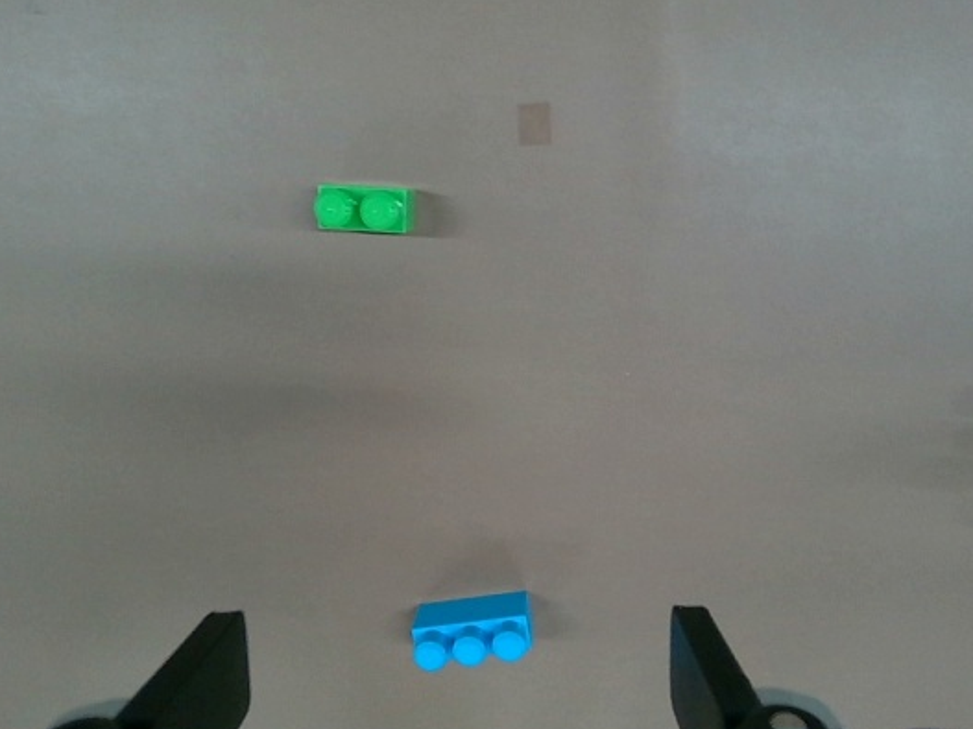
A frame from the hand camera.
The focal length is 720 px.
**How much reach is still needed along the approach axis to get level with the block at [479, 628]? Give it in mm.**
391 mm

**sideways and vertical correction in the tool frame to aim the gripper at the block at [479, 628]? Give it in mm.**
left 13 mm, down 194 mm

